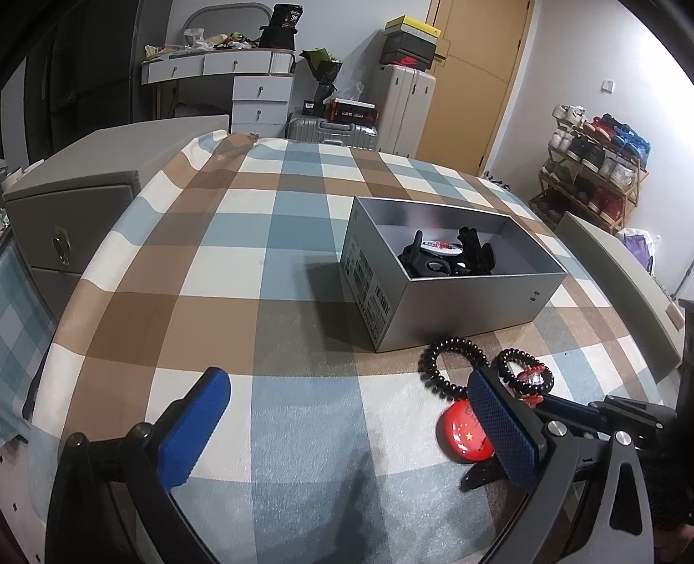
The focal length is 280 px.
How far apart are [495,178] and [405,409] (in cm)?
264.2

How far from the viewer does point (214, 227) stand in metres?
0.26

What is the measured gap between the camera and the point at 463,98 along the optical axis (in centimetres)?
180.6

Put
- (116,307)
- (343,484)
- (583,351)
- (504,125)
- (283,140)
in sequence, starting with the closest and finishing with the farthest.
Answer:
(343,484) → (116,307) → (583,351) → (283,140) → (504,125)

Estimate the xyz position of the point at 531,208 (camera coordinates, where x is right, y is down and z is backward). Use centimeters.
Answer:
(124.8, -50.8, -155.5)

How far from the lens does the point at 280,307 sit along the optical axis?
196mm

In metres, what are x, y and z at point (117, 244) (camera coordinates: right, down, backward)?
(-0.212, -0.037, -0.193)

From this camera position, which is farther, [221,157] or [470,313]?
[221,157]

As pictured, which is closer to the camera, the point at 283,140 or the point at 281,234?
the point at 281,234

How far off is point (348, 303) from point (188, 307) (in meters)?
0.12

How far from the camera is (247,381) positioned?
14.8cm

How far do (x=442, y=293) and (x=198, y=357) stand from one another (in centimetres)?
15.2

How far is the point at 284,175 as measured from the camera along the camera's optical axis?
378mm

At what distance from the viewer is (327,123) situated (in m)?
1.27

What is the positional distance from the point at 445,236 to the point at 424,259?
0.184ft

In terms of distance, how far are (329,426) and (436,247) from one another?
0.16 metres

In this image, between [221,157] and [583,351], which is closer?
[583,351]

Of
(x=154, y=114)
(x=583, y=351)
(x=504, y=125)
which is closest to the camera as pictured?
(x=583, y=351)

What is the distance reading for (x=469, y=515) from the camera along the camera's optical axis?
0.338 feet

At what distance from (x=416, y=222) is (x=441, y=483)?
0.20m

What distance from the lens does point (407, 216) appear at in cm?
23.0

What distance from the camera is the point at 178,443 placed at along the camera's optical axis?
0.199 ft

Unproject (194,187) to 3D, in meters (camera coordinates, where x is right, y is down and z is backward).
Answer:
(-0.200, -0.125, -0.314)
